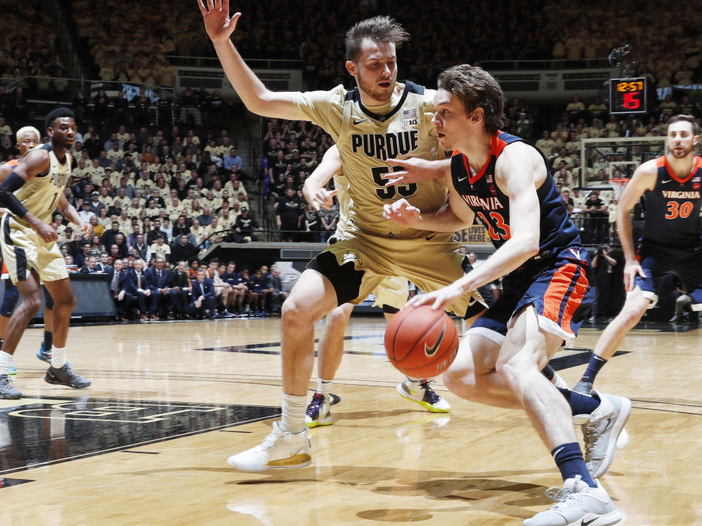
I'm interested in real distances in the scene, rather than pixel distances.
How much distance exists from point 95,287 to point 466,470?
12.8m

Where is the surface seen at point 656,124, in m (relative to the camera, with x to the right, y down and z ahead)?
(6.83, -3.09, 20.14)

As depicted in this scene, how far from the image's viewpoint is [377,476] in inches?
156

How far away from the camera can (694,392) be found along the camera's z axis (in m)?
6.64

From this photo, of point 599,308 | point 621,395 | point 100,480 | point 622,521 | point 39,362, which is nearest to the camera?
point 622,521

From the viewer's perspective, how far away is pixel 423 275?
15.3 ft

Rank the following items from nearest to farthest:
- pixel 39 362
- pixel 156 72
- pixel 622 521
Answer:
pixel 622 521
pixel 39 362
pixel 156 72

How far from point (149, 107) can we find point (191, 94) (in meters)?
1.54

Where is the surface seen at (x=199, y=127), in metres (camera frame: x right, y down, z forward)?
(-3.66, -3.29, 22.29)

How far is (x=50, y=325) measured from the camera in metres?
7.27

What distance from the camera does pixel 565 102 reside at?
2384 cm

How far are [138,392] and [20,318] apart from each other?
3.48ft

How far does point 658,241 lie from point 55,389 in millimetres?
4519

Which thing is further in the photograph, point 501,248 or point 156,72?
point 156,72

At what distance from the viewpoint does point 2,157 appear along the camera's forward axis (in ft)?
62.7

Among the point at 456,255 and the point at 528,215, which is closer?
the point at 528,215

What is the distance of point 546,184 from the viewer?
3.69 m

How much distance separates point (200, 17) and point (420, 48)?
6.34 m

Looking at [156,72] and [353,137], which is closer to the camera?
[353,137]

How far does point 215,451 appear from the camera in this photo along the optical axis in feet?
14.8

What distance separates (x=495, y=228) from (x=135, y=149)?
1784 cm

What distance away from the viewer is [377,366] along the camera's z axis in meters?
8.62

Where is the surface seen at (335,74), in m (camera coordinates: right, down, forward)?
(-0.42, -5.06, 24.54)
